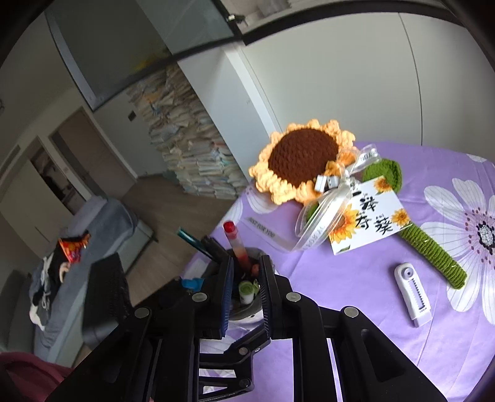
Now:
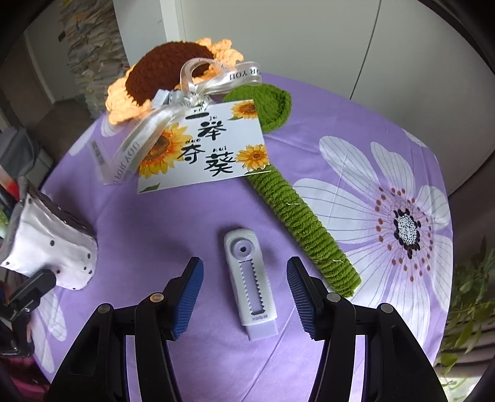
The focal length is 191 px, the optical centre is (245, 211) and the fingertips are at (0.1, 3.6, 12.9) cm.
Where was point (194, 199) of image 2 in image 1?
[365, 252]
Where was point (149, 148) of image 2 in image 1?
[335, 222]
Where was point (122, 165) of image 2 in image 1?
[315, 236]
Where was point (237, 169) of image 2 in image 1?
[394, 228]
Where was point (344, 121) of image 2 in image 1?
[432, 169]
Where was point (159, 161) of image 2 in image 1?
[343, 230]
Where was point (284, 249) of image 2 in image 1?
[424, 270]
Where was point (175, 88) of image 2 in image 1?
[327, 173]
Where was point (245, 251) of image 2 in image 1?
[410, 274]
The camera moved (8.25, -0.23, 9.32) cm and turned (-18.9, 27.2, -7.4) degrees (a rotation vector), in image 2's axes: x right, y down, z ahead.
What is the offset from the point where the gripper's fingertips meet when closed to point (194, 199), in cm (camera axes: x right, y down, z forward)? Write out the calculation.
Same point in image 1: (365, 252)
Lens distortion: too large to triangulate
Depth ≈ 15.9 cm
Right of the camera ≈ -4.4 cm
Down from the camera ≈ -1.0 cm
From the fingertips = (right, down, depth) − fingertips = (-4.4, -1.0, 15.9) − (0.1, 3.6, 12.9) = (-4.5, -4.6, 3.0) cm
If I closed now, would that point be between the fingertips? no
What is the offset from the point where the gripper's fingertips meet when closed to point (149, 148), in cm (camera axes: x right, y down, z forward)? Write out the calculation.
Same point in image 1: (335, 222)
Lens distortion: too large to triangulate
Depth ≈ 13.9 cm
Right of the camera ≈ -8.0 cm
Down from the camera ≈ -5.3 cm
From the fingertips = (right, down, depth) − fingertips = (-8.0, -5.3, 13.9) − (0.1, 3.6, 12.9) = (-8.1, -8.9, 1.0) cm
If I closed now, would that point be between the fingertips? no
